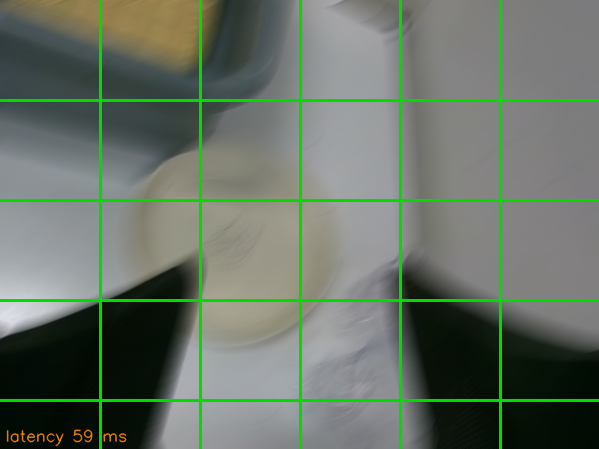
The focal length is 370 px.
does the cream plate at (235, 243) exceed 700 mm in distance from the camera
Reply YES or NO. NO.
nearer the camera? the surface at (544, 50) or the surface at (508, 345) Of the two, the surface at (544, 50) and the surface at (508, 345), the one nearest the camera is the surface at (508, 345).
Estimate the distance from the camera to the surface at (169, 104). The surface at (169, 104) sits 292 mm from the camera.
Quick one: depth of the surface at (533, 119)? From where the picture was taken, the surface at (533, 119) is about 372 mm away.
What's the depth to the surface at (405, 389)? In camera coordinates, the surface at (405, 389) has a depth of 372 mm.
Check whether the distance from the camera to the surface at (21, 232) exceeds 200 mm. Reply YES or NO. YES.
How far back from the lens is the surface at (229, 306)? In this image, the depth of the surface at (229, 306) is roughly 347 mm.
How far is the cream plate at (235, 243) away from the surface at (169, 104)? A straight line from the cream plate at (235, 243) to the surface at (169, 104) would be 145 mm long.
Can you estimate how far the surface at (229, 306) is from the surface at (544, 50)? Measured point to point, the surface at (544, 50) and the surface at (229, 306) are 410 mm apart.
